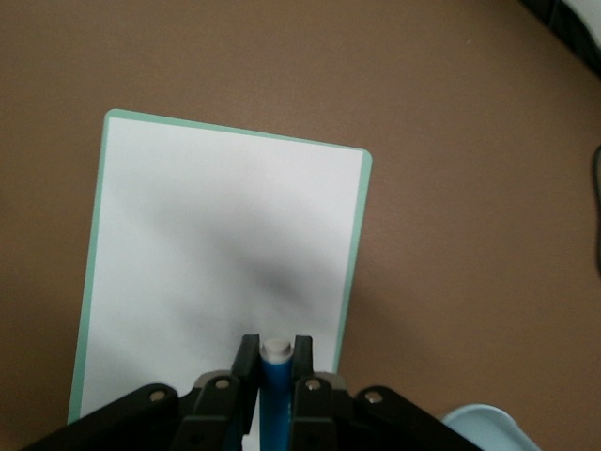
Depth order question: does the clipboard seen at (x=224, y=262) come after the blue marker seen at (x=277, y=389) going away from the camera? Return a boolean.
True
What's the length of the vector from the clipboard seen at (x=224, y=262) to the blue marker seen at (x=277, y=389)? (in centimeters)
Straight line: 17.3 cm.
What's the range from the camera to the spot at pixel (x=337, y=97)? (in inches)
Looks like 11.9 in.
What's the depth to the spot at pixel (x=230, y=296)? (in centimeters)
The camera is 30.8 cm from the spot at pixel (x=230, y=296).
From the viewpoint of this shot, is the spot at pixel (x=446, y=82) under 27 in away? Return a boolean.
True
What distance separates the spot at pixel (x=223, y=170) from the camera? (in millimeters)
The camera is 302 mm from the spot at pixel (x=223, y=170).
